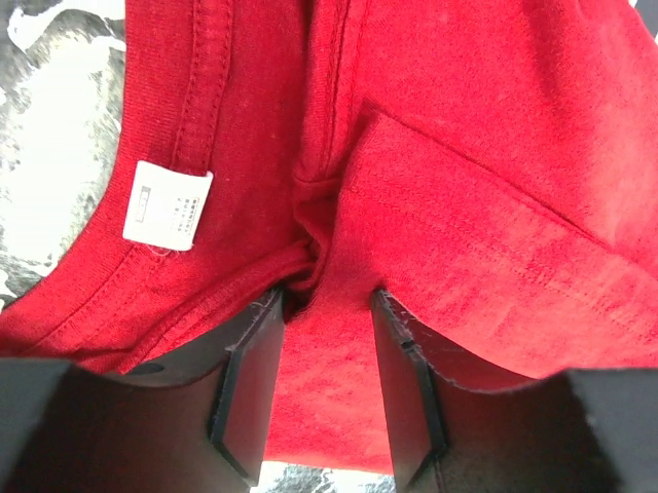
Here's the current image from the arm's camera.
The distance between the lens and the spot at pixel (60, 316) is 12.8 centimetres.
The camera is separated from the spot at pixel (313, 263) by 14.7 centimetres.
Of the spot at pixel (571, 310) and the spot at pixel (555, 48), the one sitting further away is the spot at pixel (571, 310).
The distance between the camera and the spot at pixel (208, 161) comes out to 12.1 centimetres.
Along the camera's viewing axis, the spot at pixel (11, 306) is 12.3 centimetres out.
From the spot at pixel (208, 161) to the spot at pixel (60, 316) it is 7.0 centimetres.
